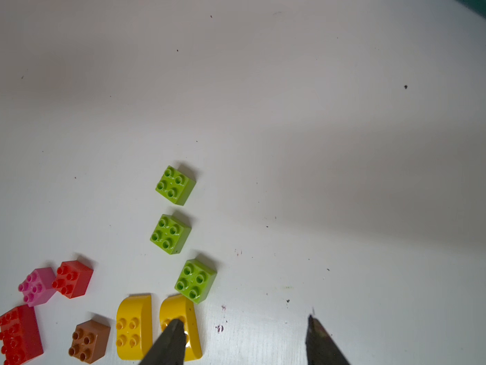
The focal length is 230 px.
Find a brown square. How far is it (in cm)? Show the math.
Pixel: (87, 349)
Opposite edges: (72, 337), (106, 345)
Size in pixels = √((106 - 72)² + (345 - 337)²) = 35 px
True size ≈ 3.9 cm
Distance from the camera = focal length × true size / size in pixels = 230 × 3.9 / 35 = 25.6 cm
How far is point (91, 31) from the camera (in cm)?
34.8
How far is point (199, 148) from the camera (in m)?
0.280
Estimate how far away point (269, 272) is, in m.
0.243
